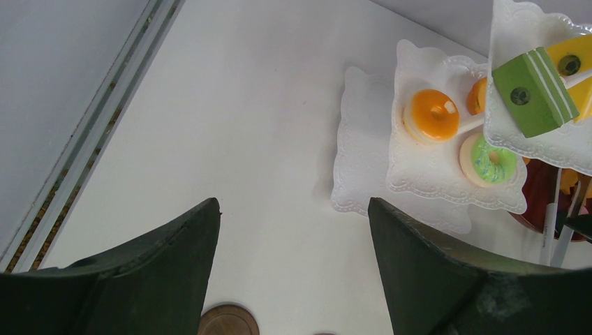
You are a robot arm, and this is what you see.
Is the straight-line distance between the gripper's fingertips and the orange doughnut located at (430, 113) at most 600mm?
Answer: yes
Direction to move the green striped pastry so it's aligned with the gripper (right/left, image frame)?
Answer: left
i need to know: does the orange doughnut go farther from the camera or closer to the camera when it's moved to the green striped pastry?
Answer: closer
